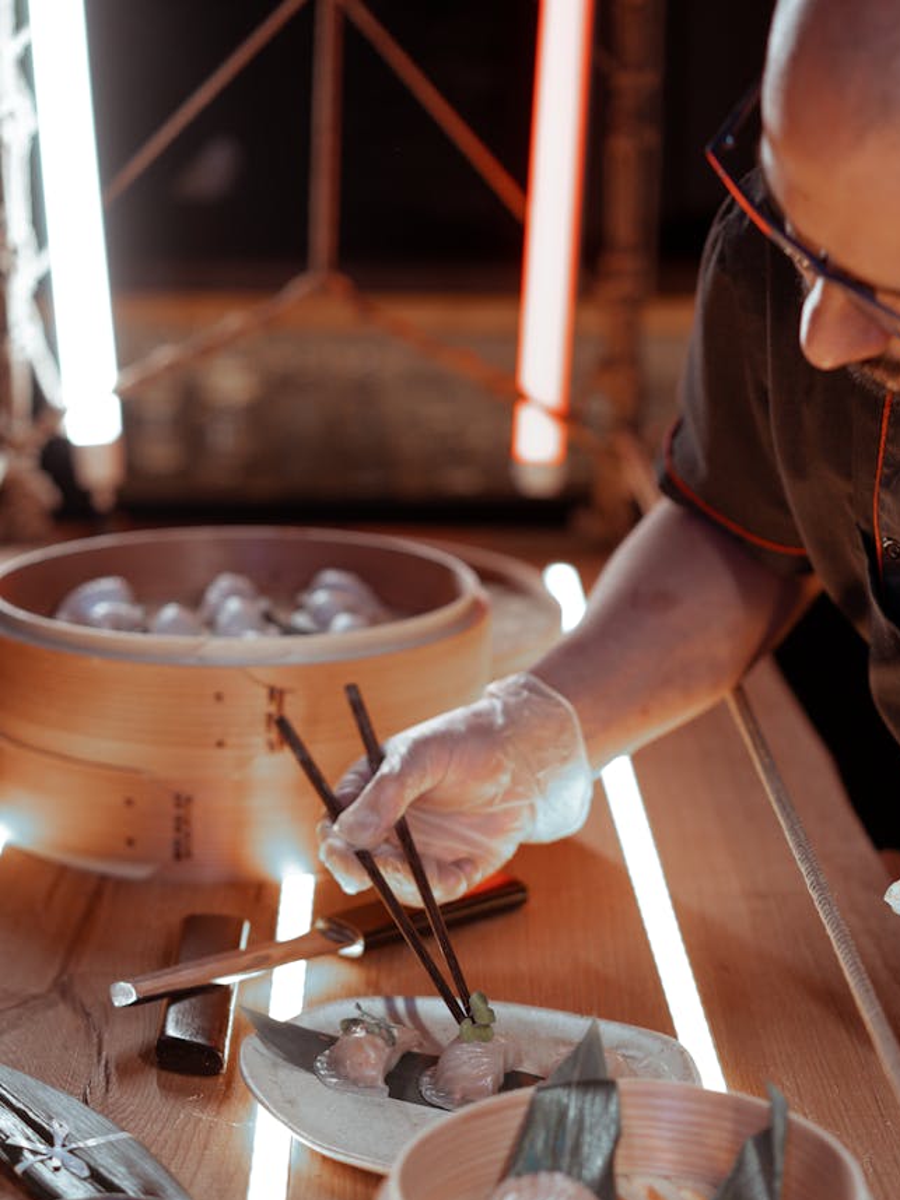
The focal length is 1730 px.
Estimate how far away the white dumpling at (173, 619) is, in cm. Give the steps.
Edge pixels: (150, 625), (202, 626)
Physical size ~ 6.5 cm
Apparent size = sqrt((202 - 150)**2 + (626 - 625)**2) = 52 px
Depth = focal length * physical size / apparent size = 1730 * 6.5 / 52 = 216.2 cm
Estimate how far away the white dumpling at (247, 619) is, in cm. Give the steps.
Edge pixels: (213, 629), (274, 629)
Physical size ~ 7.8 cm
Apparent size = 274 - 213 = 61 px
Depth = focal length * physical size / apparent size = 1730 * 7.8 / 61 = 221.2 cm
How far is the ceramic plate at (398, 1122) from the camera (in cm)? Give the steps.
Edge pixels: (291, 1137), (660, 1033)
Physical size ~ 31.9 cm
Apparent size = sqrt((660 - 291)**2 + (1137 - 1033)**2) = 383 px
Depth = focal length * physical size / apparent size = 1730 * 31.9 / 383 = 144.1 cm
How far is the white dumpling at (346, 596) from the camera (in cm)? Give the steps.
Edge pixels: (307, 589), (389, 612)
Physical size ~ 11.4 cm
Apparent size = sqrt((389 - 307)**2 + (612 - 589)**2) = 85 px
Depth = focal length * physical size / apparent size = 1730 * 11.4 / 85 = 232.0 cm
